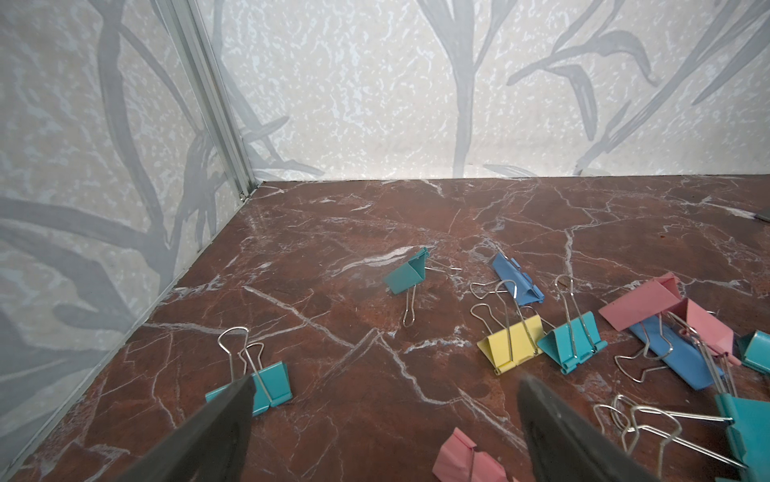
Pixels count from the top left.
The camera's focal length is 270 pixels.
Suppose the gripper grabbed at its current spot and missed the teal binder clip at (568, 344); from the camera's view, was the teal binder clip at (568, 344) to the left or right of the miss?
right

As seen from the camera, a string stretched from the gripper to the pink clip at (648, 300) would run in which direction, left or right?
right

